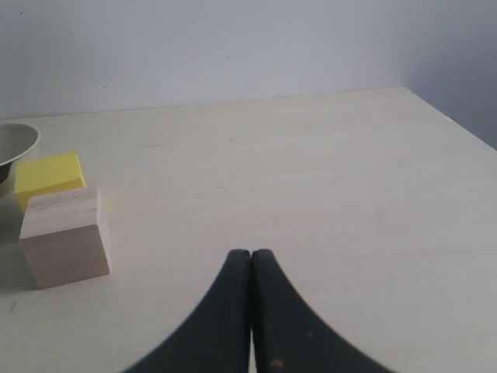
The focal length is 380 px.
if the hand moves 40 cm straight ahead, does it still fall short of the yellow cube No.
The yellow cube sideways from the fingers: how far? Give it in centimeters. 18.8 cm left.
